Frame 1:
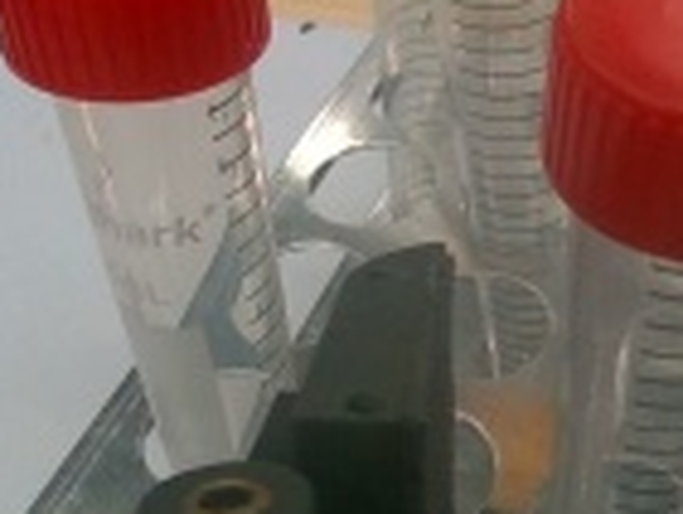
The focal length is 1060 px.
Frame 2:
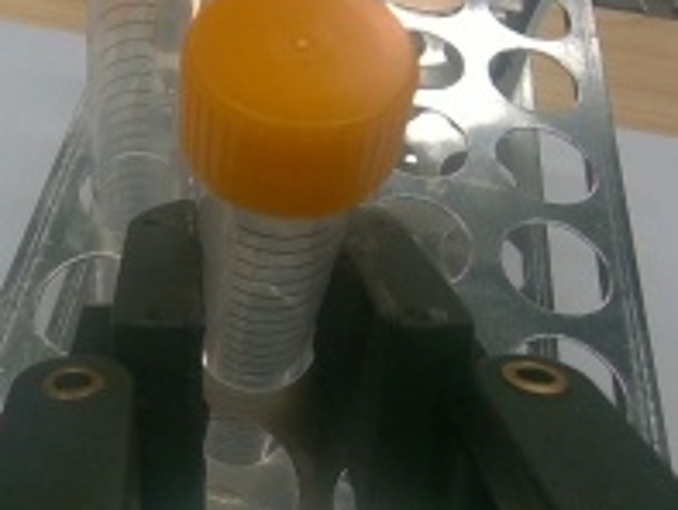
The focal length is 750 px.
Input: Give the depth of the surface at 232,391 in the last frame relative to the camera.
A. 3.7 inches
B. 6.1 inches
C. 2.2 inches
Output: A
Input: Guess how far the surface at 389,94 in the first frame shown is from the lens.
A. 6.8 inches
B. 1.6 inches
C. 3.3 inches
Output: A
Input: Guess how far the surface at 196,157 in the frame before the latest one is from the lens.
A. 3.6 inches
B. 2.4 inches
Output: A
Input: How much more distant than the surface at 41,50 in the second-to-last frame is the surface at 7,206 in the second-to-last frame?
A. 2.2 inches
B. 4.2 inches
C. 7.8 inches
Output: C
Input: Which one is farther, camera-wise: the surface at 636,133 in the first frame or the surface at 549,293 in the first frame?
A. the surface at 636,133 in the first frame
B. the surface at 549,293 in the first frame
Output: B
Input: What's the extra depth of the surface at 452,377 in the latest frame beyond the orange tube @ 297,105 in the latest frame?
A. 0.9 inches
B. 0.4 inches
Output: A
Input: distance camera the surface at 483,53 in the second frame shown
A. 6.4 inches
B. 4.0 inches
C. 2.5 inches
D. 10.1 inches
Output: A
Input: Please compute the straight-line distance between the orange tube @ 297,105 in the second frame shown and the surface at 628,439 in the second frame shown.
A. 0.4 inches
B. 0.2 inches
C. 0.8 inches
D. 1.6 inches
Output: D
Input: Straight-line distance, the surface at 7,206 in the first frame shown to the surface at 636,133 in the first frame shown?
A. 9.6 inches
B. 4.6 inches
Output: A
